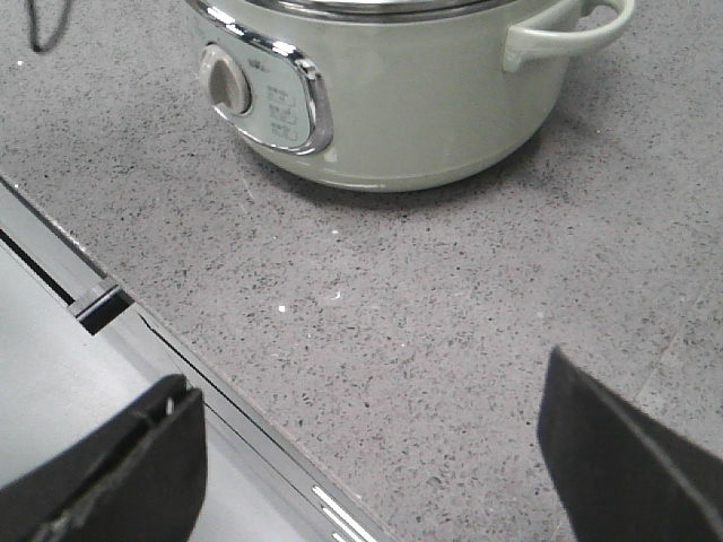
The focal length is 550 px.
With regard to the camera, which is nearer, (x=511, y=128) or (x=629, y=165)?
(x=511, y=128)

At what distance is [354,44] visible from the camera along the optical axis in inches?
10.19

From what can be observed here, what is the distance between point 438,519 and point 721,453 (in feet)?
0.463

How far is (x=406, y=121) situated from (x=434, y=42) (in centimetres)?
4.6

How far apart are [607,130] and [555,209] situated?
9.0 centimetres

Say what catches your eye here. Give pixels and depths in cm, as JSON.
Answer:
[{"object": "pot", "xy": [419, 101], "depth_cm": 28.7}]

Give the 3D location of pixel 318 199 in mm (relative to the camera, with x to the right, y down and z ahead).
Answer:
(-27, -39, 373)

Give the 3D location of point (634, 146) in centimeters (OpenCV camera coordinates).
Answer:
(19.4, -7.8, 39.3)

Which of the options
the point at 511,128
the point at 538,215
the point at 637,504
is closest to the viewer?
the point at 637,504

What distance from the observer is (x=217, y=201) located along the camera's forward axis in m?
0.375

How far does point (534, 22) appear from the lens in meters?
0.270

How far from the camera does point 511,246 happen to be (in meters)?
0.346

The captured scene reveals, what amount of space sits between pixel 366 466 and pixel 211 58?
0.746 ft

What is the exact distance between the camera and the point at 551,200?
1.203 feet

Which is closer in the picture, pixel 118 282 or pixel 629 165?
pixel 118 282

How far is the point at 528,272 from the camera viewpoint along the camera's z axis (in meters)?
0.334

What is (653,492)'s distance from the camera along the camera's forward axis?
7.4 centimetres

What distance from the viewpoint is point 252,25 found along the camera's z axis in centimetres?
27.6
